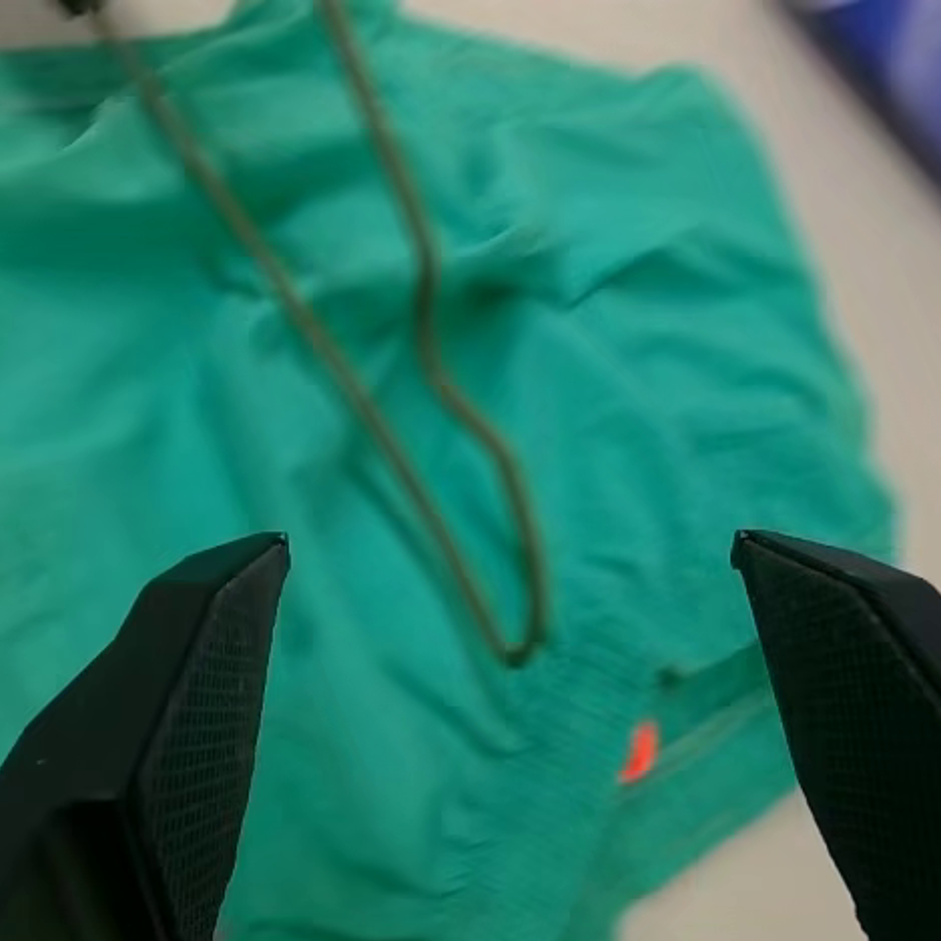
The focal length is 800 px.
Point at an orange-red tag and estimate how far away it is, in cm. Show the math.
Pixel: (639, 749)
Opposite edges: (633, 782), (652, 723)
Size in the image = √((652 − 633)² + (782 − 723)²) = 62 px
Real size ≈ 1.7 cm
Depth = focal length × real size ÷ size in the image = 800 × 1.7 ÷ 62 = 21.9 cm
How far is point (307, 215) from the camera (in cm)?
25.2
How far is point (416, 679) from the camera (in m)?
0.20
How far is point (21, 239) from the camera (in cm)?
21.4
